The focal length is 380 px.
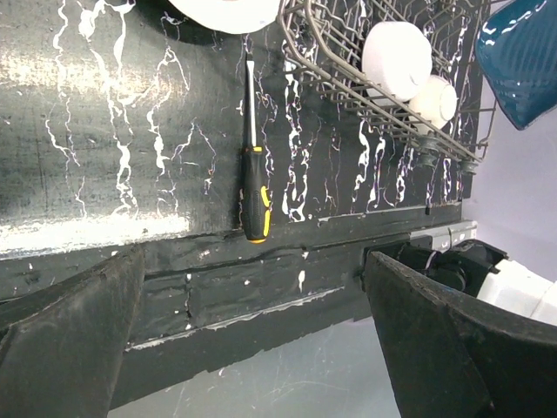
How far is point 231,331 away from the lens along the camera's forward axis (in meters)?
0.426

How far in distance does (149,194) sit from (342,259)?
1.018 ft

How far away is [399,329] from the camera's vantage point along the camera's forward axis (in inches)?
4.62

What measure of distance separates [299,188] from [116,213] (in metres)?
0.226

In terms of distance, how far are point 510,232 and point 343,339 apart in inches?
17.46

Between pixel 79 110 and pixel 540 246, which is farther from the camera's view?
pixel 540 246

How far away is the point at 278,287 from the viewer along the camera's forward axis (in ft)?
1.550

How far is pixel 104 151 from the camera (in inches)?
12.24

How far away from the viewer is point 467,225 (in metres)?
0.815

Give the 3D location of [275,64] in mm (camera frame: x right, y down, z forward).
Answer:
(-4, -161, 420)

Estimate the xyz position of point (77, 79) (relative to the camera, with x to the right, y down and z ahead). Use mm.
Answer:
(-160, -103, 290)

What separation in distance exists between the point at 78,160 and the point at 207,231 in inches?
5.63

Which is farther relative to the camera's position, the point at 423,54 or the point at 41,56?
the point at 423,54

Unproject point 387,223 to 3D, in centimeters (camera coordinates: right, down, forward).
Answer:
(17.7, 2.4, 62.3)

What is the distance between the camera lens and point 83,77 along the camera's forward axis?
0.293m

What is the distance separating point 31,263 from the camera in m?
0.288

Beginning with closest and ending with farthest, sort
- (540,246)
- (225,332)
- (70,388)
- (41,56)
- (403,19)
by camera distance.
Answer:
1. (70,388)
2. (41,56)
3. (225,332)
4. (403,19)
5. (540,246)

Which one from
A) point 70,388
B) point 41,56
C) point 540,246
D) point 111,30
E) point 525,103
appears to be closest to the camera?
point 70,388

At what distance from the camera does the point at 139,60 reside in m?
0.321

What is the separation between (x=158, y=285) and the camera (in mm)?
365

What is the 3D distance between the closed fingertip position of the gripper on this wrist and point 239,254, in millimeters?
289

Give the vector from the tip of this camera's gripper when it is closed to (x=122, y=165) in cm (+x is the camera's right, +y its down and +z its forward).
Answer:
(-12.7, -5.8, 17.4)

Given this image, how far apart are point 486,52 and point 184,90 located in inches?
15.61

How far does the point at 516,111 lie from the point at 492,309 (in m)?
0.472

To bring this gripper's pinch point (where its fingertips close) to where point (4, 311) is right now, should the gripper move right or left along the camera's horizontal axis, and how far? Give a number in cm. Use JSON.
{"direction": "left", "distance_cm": 5.2}

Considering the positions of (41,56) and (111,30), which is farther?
(111,30)

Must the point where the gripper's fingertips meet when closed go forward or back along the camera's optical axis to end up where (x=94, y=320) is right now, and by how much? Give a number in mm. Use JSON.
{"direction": "back", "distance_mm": 45}
